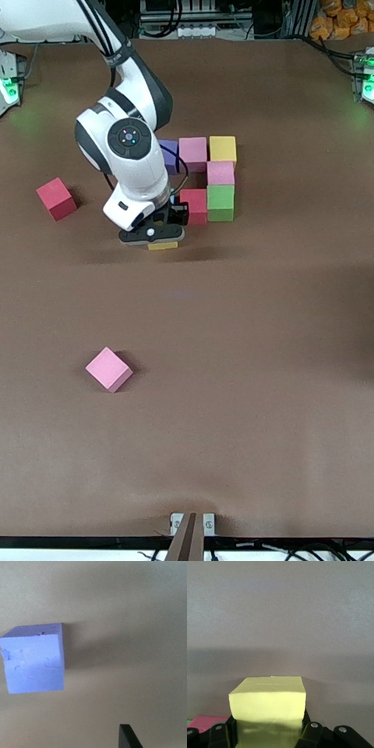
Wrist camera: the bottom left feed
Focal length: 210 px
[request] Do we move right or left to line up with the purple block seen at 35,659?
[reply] Pretty sure it's left.
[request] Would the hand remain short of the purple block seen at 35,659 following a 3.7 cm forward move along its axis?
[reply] yes
